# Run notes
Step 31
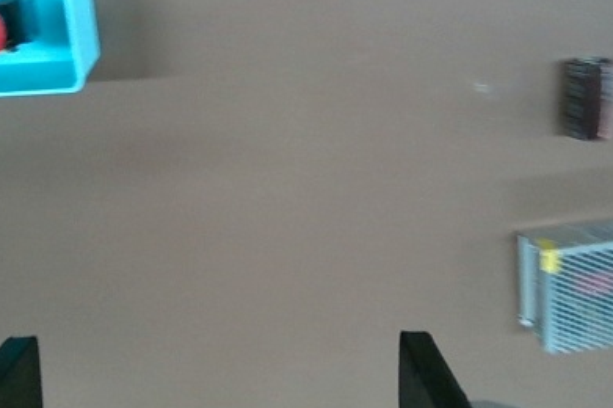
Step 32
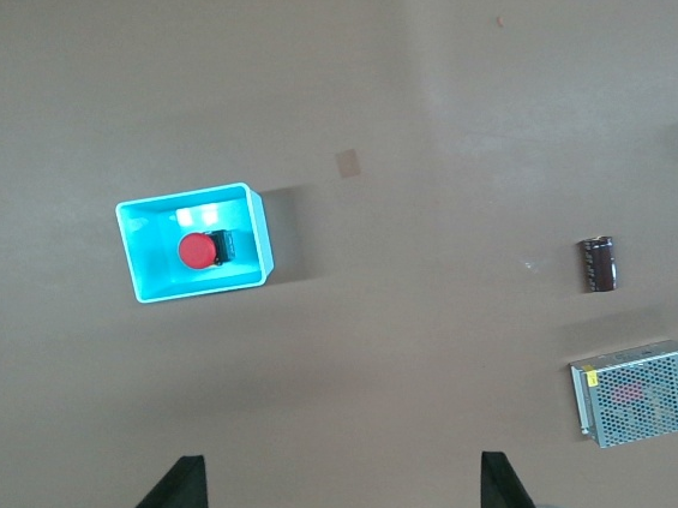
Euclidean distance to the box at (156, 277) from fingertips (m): 0.45
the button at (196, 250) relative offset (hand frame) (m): 0.18 left; 0.07 up; 0.33 forward
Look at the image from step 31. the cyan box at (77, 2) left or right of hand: left
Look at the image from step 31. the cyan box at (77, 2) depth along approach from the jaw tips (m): 0.27
